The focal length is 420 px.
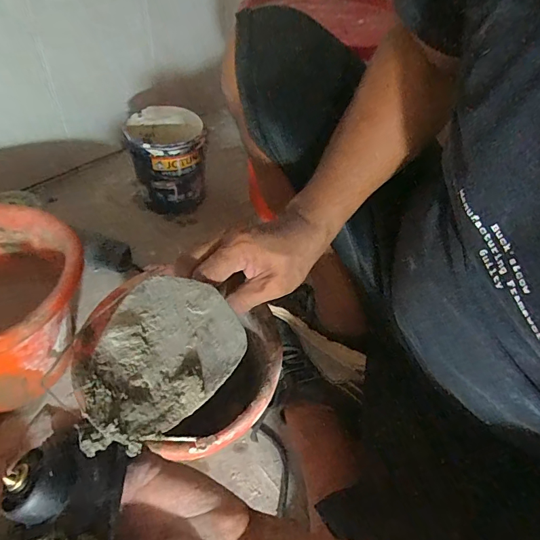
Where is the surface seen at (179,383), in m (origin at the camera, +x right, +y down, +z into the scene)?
(-0.060, 0.076, 0.279)

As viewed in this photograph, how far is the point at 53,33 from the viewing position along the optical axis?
0.838 m

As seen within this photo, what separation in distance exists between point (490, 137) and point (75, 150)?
3.003 feet

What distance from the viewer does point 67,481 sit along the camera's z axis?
0.260 metres

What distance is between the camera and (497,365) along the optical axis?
0.971ft

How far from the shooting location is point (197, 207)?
933mm

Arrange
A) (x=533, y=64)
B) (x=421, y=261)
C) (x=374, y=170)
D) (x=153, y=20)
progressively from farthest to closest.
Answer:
(x=153, y=20), (x=374, y=170), (x=421, y=261), (x=533, y=64)

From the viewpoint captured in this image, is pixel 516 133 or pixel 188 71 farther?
pixel 188 71

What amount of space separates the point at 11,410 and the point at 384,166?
58.7 centimetres

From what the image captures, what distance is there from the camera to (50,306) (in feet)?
1.607

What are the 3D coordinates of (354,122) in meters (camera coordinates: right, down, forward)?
(0.085, -0.148, 0.420)

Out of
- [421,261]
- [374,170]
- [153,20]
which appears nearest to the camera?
[421,261]

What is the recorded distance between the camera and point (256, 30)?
1.643 ft

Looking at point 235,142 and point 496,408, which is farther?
point 235,142

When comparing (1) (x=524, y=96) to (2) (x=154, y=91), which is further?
(2) (x=154, y=91)

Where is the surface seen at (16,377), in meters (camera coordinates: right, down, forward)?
(-0.323, 0.137, 0.531)

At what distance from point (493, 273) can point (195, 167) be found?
70.8 cm

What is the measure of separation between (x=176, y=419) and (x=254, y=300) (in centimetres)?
15.4

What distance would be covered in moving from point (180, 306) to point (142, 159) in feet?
1.893

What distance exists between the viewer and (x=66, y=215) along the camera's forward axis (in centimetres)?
85.2

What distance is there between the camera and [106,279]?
77.0cm

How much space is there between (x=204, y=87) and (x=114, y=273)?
638mm

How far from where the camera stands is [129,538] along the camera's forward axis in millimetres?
261
